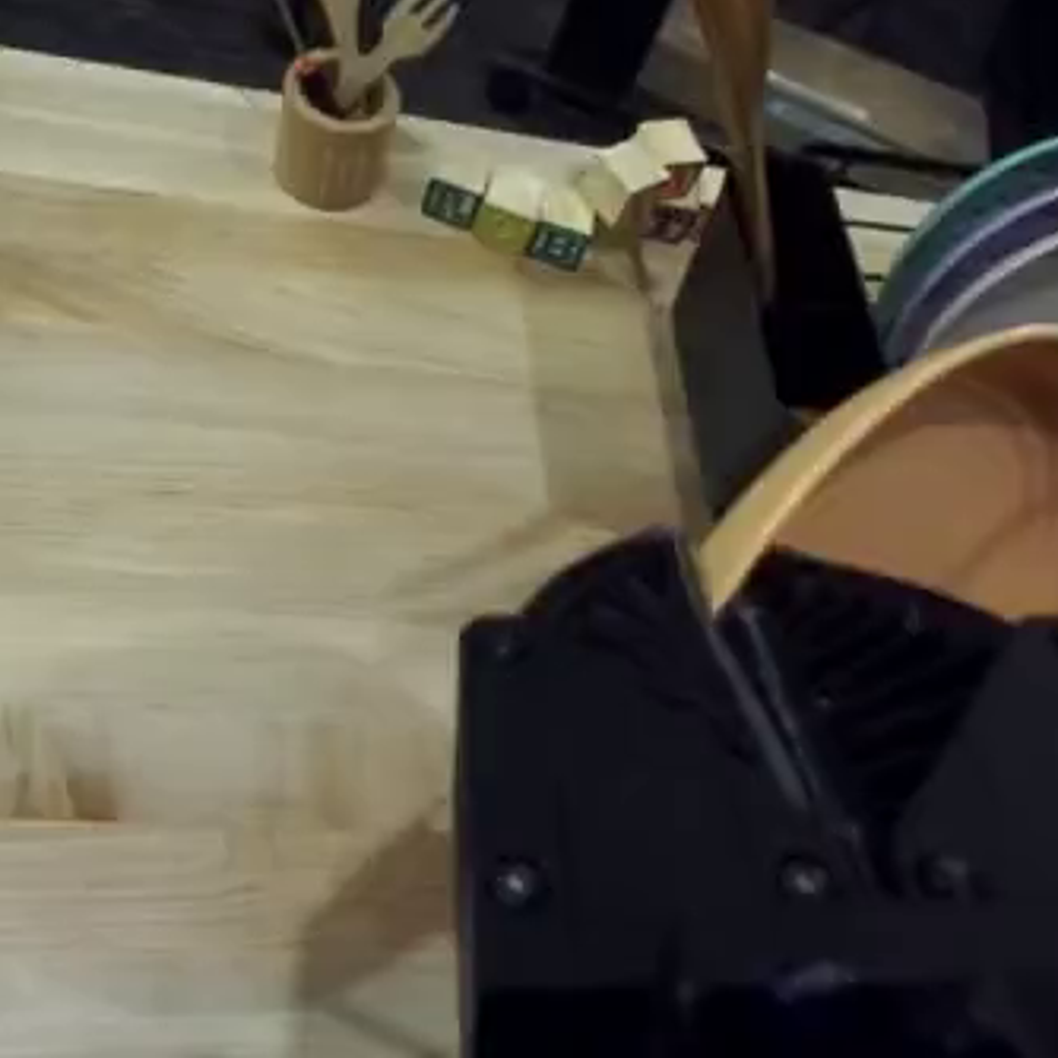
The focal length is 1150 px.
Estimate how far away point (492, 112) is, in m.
1.95
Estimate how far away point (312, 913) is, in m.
0.45
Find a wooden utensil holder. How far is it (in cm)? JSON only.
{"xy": [331, 150], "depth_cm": 59.2}
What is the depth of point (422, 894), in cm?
46.3
